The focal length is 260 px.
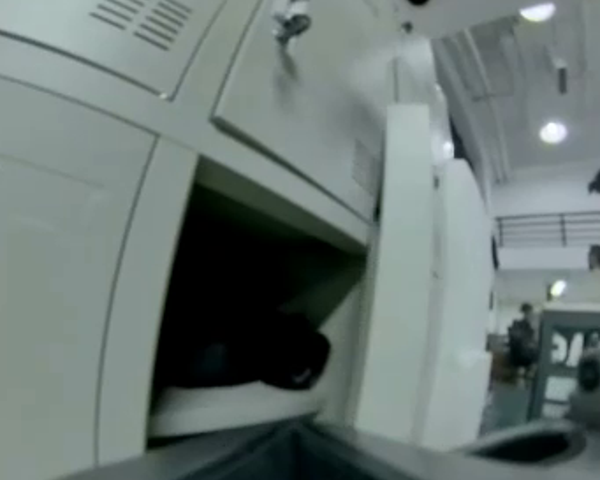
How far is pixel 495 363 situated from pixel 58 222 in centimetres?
510.7

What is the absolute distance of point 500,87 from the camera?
3.894 m

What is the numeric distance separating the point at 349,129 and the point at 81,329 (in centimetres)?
33.3

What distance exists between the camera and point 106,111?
0.453 feet

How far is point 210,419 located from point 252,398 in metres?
0.073

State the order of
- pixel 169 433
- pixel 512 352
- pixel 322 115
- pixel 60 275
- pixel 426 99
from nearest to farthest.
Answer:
pixel 60 275, pixel 169 433, pixel 322 115, pixel 426 99, pixel 512 352

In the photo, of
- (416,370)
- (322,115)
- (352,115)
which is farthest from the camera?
(352,115)

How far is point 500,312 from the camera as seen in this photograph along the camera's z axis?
5.098 meters

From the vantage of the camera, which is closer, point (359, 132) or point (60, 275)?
point (60, 275)

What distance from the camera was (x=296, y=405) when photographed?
0.970 ft

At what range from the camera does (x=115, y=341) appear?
12.6 cm

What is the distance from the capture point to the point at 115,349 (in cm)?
12.5

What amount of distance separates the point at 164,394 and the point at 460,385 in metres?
0.642

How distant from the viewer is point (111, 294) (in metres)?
0.130

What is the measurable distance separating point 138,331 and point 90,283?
40 millimetres

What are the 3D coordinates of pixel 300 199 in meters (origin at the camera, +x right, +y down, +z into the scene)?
(0.000, -0.038, 0.248)

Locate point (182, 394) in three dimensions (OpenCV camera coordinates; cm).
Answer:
(-12.3, 15.7, 22.9)

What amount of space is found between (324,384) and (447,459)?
323 millimetres

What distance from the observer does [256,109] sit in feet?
0.721

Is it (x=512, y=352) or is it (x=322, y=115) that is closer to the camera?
(x=322, y=115)

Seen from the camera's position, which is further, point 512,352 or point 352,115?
point 512,352

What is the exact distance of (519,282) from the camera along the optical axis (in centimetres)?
503.4

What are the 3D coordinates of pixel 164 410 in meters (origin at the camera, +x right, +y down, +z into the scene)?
(-0.116, 0.141, 0.178)
